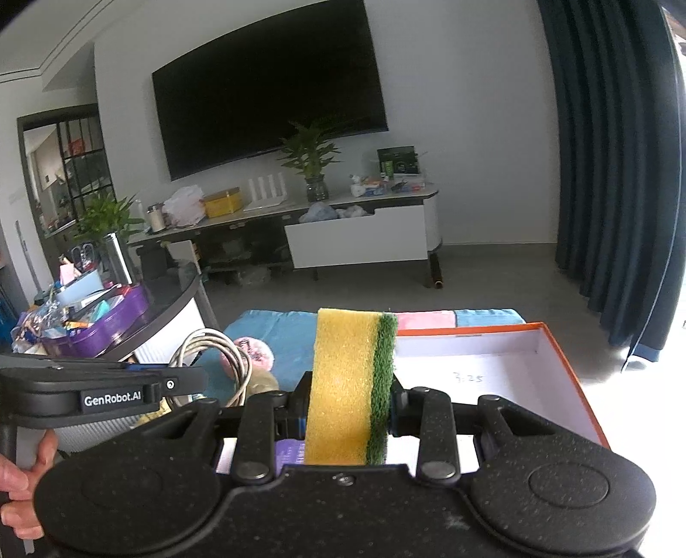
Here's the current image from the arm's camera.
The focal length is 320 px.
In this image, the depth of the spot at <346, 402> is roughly 0.10 m.
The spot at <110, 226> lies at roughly 0.84 m from the camera.
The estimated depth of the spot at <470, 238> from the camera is 1.67 m.
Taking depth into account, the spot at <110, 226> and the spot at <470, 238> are 1.70 m apart.
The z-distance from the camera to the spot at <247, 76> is 1.37 m.
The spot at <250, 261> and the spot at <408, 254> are 0.86 m apart.
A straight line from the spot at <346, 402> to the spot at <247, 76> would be 1.87 m long.
